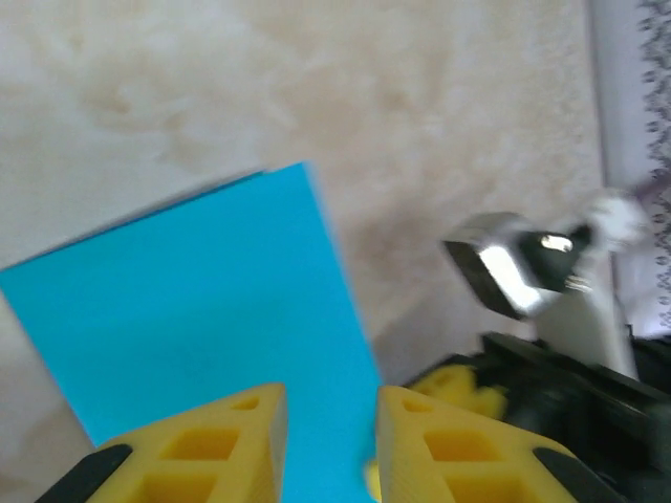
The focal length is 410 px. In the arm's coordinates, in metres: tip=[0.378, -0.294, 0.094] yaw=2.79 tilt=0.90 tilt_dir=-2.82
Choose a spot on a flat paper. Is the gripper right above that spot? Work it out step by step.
Flat paper: pixel (200, 315)
Going straight down, the gripper lands at: (199, 362)
Error right in the picture ≈ 0.000 m
Error up in the picture ≈ 0.016 m
Picture right, in the arm's axes = (cos(yaw), sin(yaw)) = (cos(2.79), sin(2.79)) = (-0.939, 0.344)
Picture up, in the arm's axes = (-sin(yaw), cos(yaw)) = (-0.344, -0.939)
Move = error right * picture right + error up * picture up = 0.000 * (-0.939, 0.344) + 0.016 * (-0.344, -0.939) = (-0.006, -0.015) m
Goal = tip + move = (0.378, -0.294) + (-0.006, -0.015) = (0.372, -0.309) m
Length of the move = sqrt((-0.006)^2 + (-0.015)^2) = 0.016 m
Lined up (within 0.02 m)? 0.016 < 0.02, so yes
